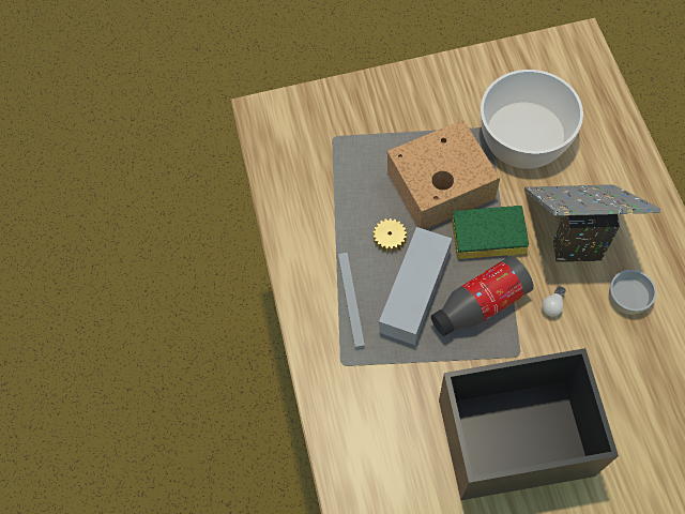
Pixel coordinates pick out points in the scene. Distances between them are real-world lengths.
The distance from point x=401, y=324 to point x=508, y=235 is 18.5 centimeters.
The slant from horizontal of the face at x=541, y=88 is 78 degrees.
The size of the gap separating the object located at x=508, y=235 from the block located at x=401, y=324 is 0.8 centimeters.
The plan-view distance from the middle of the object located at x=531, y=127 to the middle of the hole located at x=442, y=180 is 15.6 centimeters.
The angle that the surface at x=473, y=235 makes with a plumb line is 90 degrees.
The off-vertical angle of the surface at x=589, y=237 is 0 degrees.
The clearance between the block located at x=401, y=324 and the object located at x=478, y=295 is 0.8 centimeters.
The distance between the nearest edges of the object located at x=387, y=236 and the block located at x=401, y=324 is 1.1 centimeters.
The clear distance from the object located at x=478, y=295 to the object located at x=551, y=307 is 1.8 centimeters.
